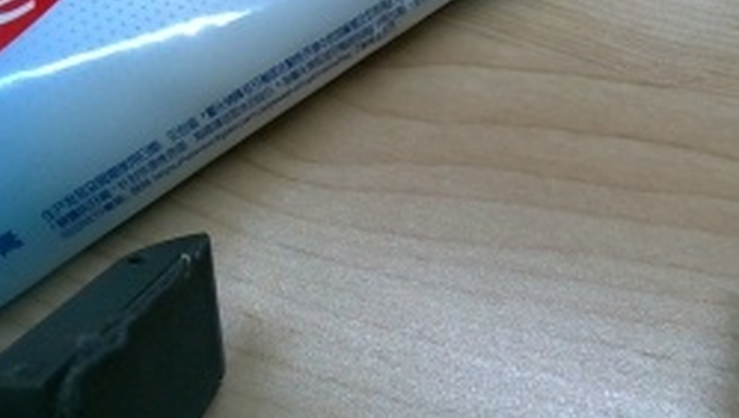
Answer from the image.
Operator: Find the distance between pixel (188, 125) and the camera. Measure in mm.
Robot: Its depth is about 106 mm.
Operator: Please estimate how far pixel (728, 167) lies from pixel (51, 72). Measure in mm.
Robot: I get 112 mm.
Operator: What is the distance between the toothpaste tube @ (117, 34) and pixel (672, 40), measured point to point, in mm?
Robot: ~102 mm
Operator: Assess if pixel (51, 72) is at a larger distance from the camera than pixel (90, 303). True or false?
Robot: True.
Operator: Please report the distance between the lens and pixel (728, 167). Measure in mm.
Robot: The camera is 111 mm from pixel (728, 167).
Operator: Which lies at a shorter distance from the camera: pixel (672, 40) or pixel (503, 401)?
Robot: Pixel (503, 401), I think.
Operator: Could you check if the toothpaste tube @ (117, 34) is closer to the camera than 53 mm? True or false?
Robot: False.
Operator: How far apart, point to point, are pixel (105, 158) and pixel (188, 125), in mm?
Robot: About 13 mm, straight-line.
